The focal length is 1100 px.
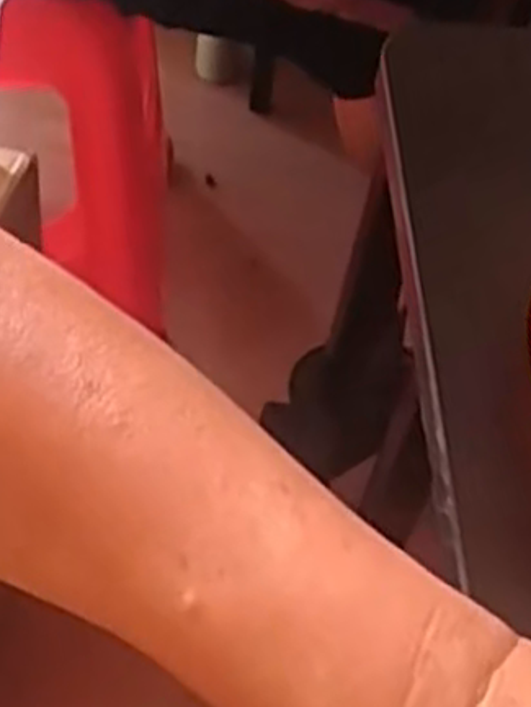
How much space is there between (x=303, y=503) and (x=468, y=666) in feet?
0.159

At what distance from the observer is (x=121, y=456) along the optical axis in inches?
9.78

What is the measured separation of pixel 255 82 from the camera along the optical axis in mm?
1524

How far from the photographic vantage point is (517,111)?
46.5 centimetres

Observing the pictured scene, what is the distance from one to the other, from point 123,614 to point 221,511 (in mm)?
32

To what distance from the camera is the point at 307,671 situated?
22.8 centimetres

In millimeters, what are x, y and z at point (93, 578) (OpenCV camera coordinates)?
(-39, 50, 250)

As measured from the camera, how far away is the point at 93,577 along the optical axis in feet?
0.820

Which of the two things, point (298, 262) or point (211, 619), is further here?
point (298, 262)

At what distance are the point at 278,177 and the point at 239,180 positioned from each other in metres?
0.061

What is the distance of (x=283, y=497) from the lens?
24.8 cm

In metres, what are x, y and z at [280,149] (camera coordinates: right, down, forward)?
(0.022, -0.304, 1.620)

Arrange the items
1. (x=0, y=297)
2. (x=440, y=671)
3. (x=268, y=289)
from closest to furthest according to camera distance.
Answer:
(x=440, y=671) → (x=0, y=297) → (x=268, y=289)

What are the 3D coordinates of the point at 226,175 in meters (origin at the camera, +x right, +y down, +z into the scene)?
(-0.056, -0.256, 1.561)

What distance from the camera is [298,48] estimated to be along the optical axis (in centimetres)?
135.7

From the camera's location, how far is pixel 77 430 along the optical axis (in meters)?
0.249

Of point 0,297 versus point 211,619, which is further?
point 0,297

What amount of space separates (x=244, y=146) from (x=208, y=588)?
1416 millimetres

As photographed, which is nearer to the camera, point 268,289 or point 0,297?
point 0,297

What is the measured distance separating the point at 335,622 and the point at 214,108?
57.32 inches

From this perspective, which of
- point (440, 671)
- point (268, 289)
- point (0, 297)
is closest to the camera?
point (440, 671)

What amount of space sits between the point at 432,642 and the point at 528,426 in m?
0.144

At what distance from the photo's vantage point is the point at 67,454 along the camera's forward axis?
248 mm
